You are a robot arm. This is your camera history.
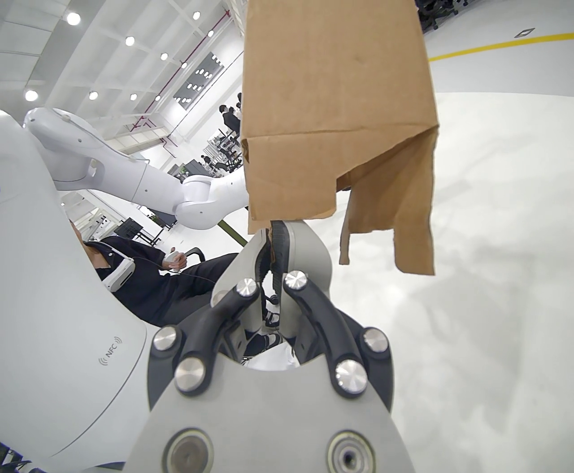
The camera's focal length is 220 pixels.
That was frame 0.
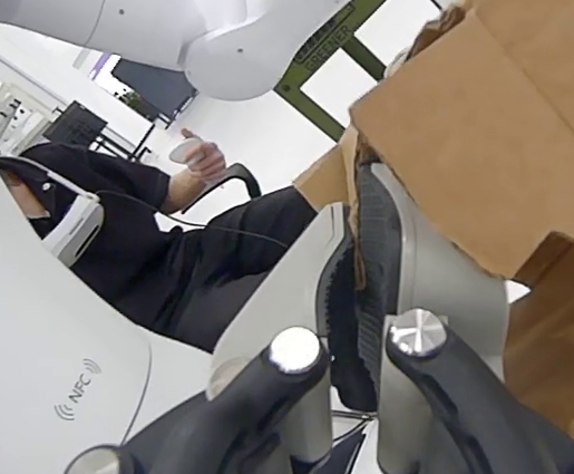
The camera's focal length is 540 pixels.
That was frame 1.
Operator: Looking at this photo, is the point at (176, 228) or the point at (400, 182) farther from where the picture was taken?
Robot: the point at (176, 228)
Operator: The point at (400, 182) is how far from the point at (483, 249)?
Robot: 21 mm
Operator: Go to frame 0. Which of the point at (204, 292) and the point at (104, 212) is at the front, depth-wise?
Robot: the point at (204, 292)
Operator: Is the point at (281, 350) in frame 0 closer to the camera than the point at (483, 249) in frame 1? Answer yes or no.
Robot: no
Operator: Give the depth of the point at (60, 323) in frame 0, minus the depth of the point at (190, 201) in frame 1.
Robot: -1023 mm
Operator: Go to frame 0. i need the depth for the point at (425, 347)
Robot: 233 mm
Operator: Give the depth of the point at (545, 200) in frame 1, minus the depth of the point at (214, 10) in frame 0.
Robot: -4892 mm
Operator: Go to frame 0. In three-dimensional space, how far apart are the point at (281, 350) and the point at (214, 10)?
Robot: 7416 mm
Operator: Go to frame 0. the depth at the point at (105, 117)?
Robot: 5487 mm
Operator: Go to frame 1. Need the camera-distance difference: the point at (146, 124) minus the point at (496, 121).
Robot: 5639 mm
